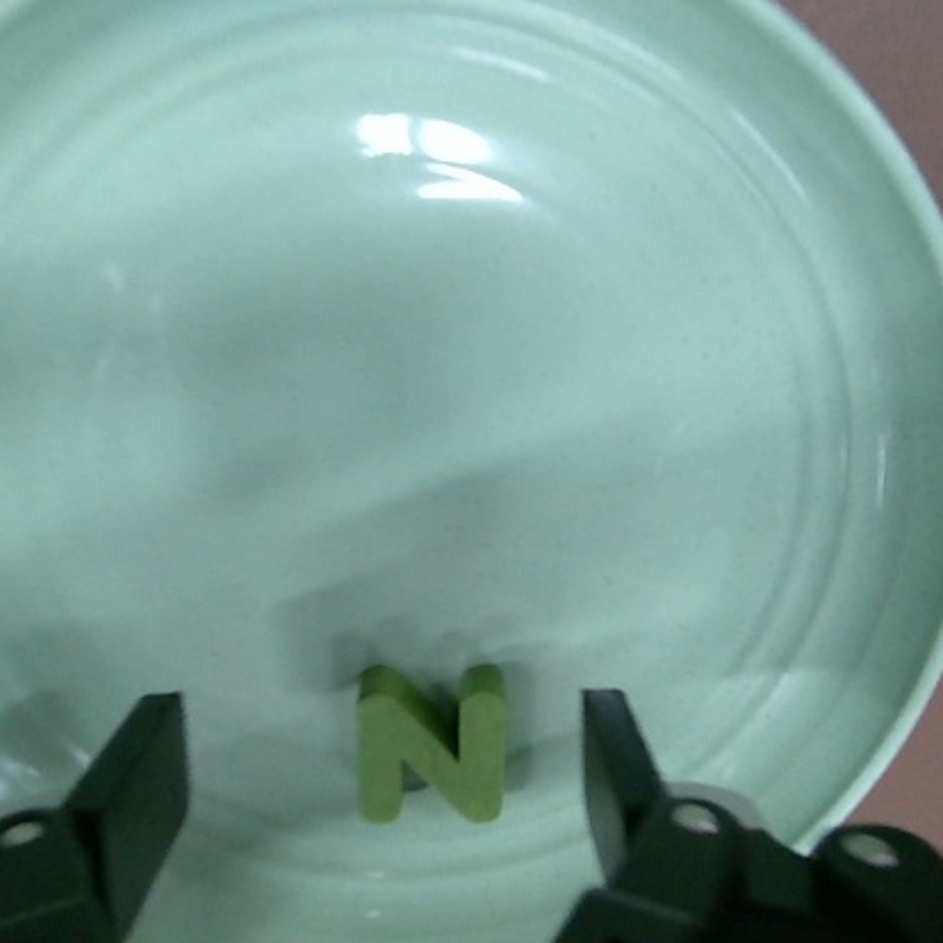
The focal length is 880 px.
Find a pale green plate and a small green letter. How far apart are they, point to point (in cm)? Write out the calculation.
Pale green plate: at (372, 263), depth ≈ 15.6 cm
Small green letter: at (402, 730), depth ≈ 17.3 cm
Gap in the image plane ≈ 8.9 cm
Depth gap = 17.3 − 15.6 = 1.7 cm
Total distance = √(gap in the image plane² + depth gap²) = √(8.9² + 1.7²) = 9.1 cm
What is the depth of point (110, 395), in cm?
16.1
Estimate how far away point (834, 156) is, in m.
0.136
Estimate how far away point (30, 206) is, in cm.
15.0
